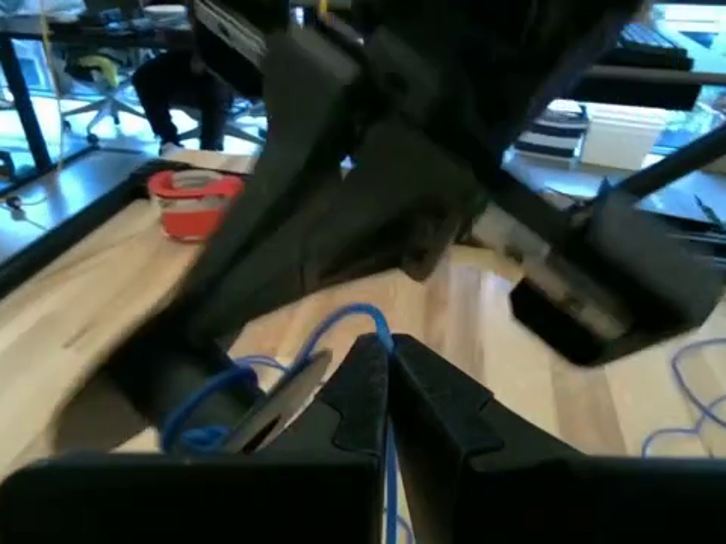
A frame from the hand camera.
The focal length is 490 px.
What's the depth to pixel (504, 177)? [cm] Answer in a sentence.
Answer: I'd say 13.3 cm.
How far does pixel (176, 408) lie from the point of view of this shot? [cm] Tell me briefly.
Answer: Close to 11.8 cm.
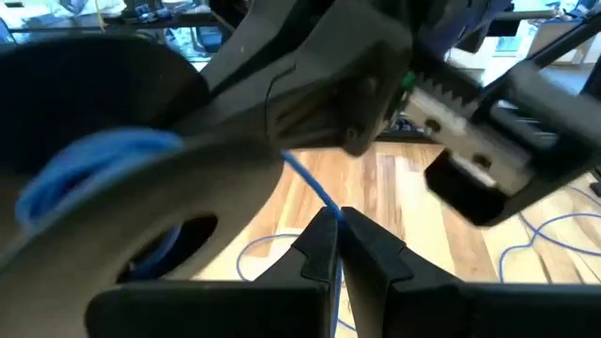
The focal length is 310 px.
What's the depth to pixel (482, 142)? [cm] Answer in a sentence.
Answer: I'd say 10.2 cm.
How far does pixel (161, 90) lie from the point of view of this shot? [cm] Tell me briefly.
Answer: Close to 7.9 cm.
